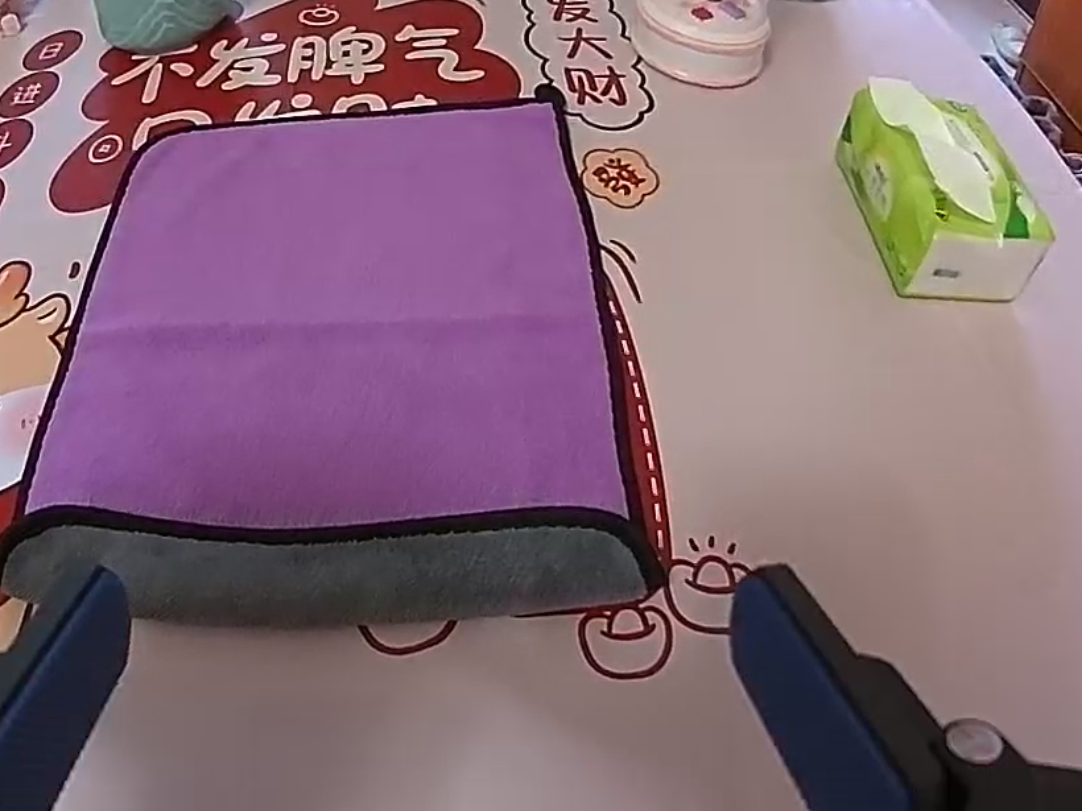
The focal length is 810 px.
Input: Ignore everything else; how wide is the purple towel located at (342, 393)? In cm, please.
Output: 29.0 centimeters.
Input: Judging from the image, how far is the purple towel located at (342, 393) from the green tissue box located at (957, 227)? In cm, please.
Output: 35.2 centimeters.
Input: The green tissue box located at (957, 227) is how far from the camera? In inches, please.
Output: 15.0 inches.
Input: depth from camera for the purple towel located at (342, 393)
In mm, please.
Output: 392 millimeters.
